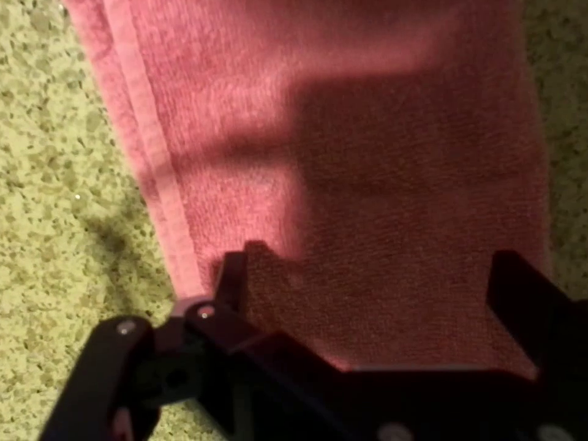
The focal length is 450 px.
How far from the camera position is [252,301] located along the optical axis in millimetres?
187

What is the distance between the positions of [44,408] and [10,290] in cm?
6.1

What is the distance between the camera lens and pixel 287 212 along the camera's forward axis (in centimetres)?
17.7

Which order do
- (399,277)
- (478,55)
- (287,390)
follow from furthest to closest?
(399,277) > (478,55) > (287,390)

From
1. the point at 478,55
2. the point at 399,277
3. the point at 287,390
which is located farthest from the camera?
the point at 399,277

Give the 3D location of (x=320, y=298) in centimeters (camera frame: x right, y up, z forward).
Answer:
(1.1, -3.2, 18.4)

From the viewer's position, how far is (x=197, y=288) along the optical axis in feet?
0.62

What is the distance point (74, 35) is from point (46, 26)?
1.1 centimetres

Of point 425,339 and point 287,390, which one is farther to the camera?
point 425,339

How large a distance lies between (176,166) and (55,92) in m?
0.06

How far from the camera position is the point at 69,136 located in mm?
179

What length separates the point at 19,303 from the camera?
7.84 inches

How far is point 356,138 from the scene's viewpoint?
168 mm

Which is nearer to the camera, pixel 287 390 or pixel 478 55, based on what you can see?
pixel 287 390

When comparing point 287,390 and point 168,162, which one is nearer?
point 287,390

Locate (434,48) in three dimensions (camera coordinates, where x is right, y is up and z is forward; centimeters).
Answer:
(4.9, 6.0, 15.8)

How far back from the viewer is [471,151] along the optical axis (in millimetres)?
167

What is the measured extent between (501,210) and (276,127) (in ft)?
0.30

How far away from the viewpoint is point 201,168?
0.573 ft

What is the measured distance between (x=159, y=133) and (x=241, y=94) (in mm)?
35

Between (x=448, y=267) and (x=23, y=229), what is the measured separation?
17.7cm

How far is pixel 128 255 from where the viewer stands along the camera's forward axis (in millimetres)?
191

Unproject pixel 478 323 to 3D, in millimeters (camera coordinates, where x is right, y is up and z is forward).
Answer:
(74, -41, 181)
